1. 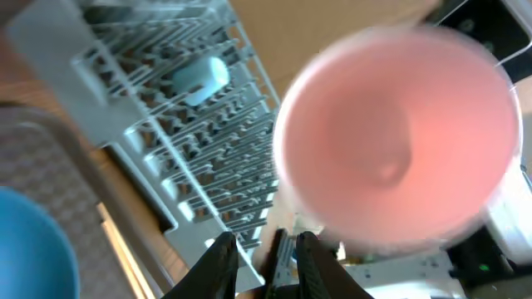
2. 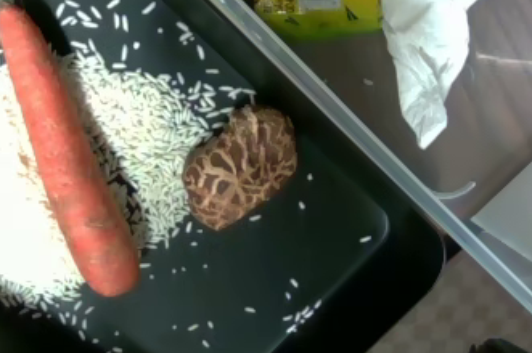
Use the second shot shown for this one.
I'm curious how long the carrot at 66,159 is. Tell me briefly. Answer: Around 5.2in, longest side.
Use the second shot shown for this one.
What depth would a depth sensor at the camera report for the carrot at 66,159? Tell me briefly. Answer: About 8.7in.
